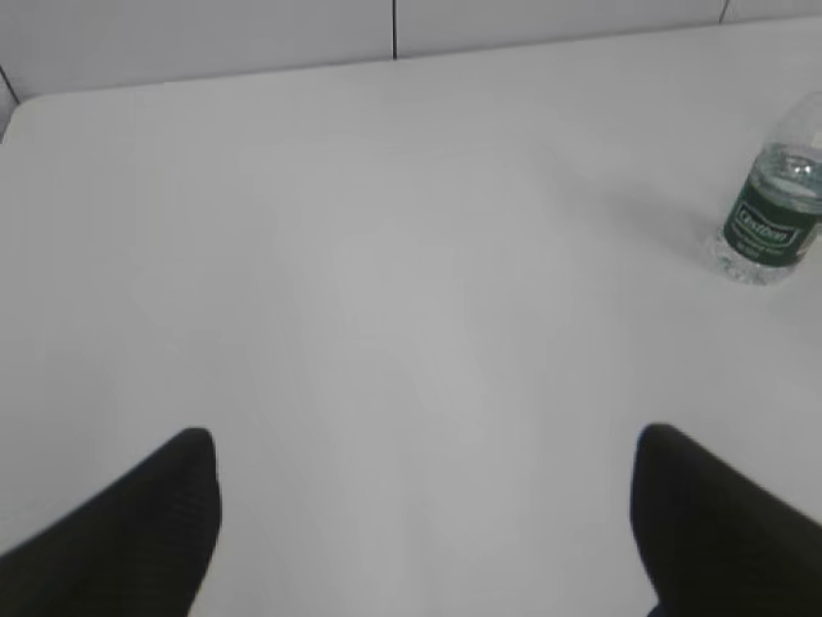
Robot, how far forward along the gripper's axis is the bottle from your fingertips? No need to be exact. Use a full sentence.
In the gripper's forward direction, the gap from the tips to the bottle measures 13 in.
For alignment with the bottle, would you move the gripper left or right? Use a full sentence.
Aligning the TCP with the bottle requires a shift to the right.
